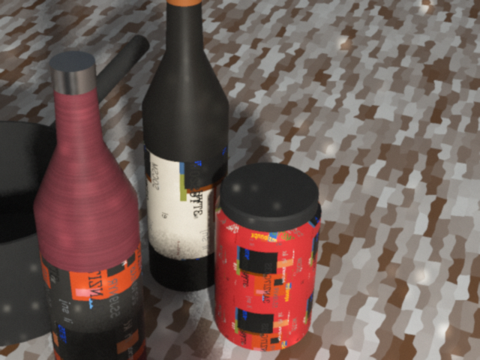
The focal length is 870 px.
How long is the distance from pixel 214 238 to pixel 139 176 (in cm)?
20.9

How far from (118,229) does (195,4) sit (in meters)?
0.196

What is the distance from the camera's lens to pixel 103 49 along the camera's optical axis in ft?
4.077

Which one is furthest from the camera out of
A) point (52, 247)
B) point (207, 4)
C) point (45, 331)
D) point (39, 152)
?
point (207, 4)

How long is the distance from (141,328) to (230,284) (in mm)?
86

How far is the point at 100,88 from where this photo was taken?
89.8 centimetres

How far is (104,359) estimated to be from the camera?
2.234 feet

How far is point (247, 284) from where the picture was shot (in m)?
0.723

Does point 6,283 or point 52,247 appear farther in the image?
point 6,283

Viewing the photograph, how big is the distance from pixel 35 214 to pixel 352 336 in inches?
12.68

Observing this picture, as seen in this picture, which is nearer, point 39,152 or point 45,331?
point 45,331

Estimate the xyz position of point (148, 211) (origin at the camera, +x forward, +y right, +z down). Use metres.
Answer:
(0.807, -0.086, 0.030)

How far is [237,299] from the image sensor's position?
2.421ft

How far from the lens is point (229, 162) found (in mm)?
1016

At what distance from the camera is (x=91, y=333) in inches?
26.08

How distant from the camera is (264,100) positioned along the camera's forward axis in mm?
1136

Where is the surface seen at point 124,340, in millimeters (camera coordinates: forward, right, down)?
(681, -90, 126)
